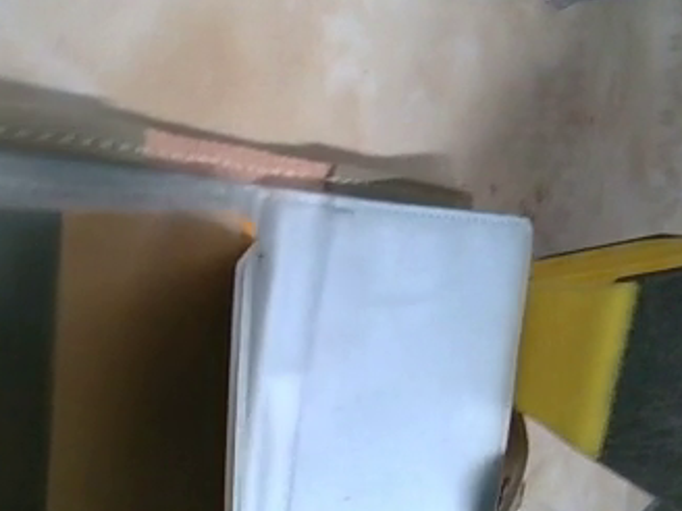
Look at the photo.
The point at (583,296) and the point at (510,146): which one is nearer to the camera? The point at (583,296).
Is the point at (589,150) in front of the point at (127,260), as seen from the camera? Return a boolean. False
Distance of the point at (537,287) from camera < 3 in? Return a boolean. False
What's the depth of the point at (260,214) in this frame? About 5.1 in.
